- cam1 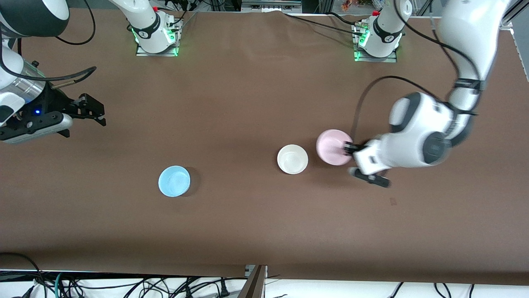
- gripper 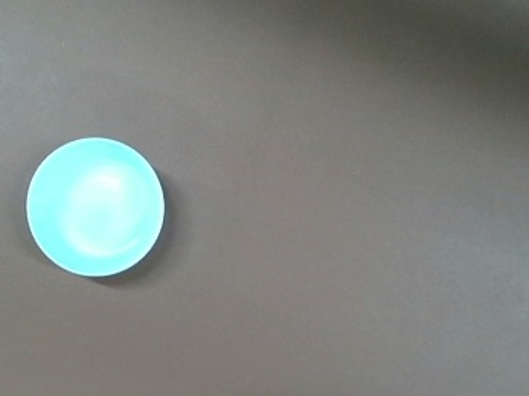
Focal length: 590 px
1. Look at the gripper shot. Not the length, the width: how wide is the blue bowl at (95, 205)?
Approx. 12.4 centimeters.
